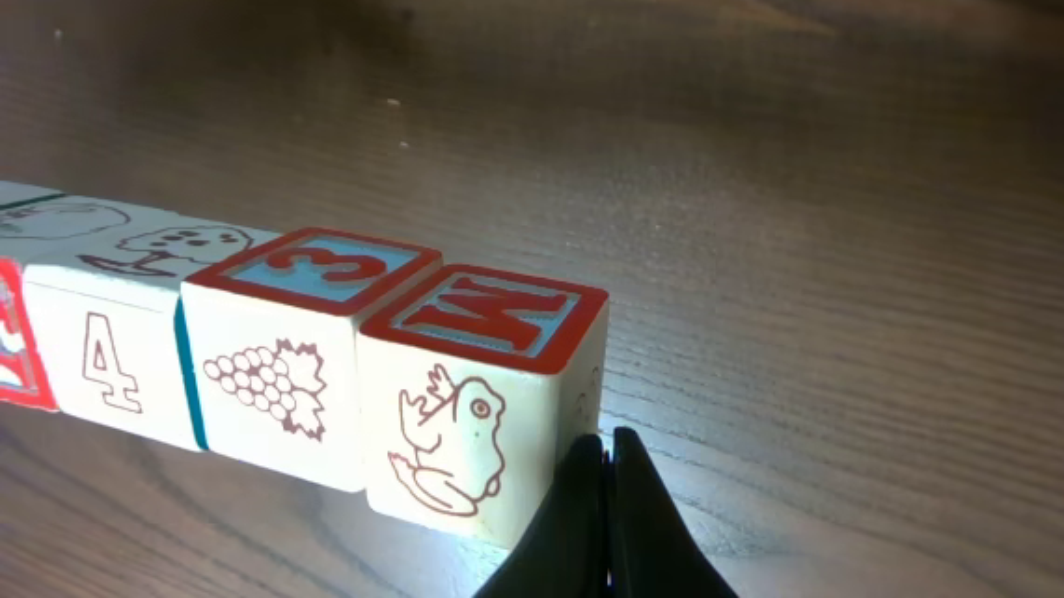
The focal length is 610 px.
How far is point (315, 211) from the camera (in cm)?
24.8
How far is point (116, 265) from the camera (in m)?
0.096
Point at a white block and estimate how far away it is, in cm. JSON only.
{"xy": [280, 302], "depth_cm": 8.6}
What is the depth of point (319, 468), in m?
0.091
